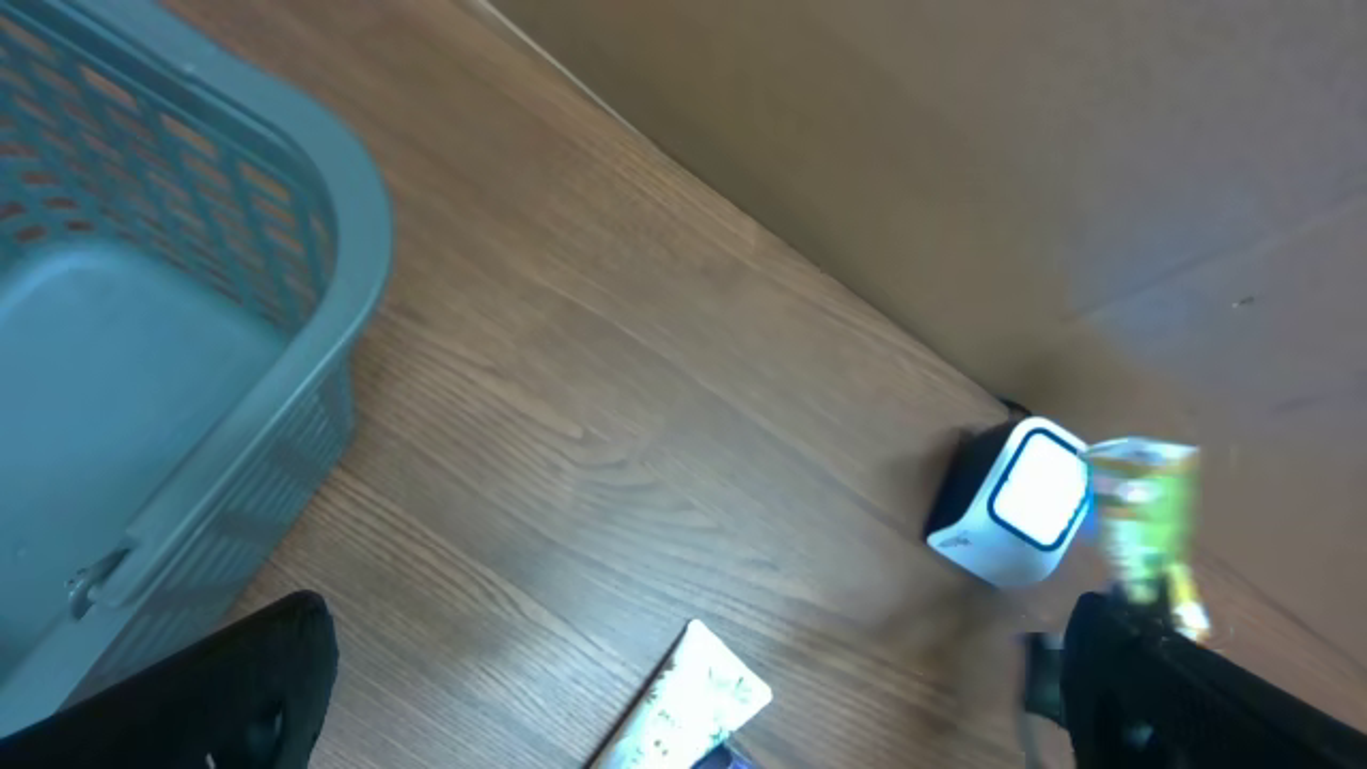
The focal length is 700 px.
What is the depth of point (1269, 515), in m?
0.593
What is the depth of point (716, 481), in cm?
55.9
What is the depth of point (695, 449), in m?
0.562
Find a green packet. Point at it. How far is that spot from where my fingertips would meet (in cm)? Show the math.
Where the fingertips would meet: pixel (681, 631), depth ≈ 9.5 cm
Green packet: pixel (1141, 466), depth ≈ 39.7 cm
Ahead = object depth − fingertip depth = 39.7 − 9.5 = 30.2 cm
Right of the fingertips ≈ 26.2 cm
Down from the fingertips ≈ 1.3 cm
Straight-line distance = √(ahead² + right² + down²) = √(30.2² + 26.2² + 1.3²) = 40.0 cm
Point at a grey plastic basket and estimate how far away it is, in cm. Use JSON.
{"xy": [197, 203], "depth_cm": 34.5}
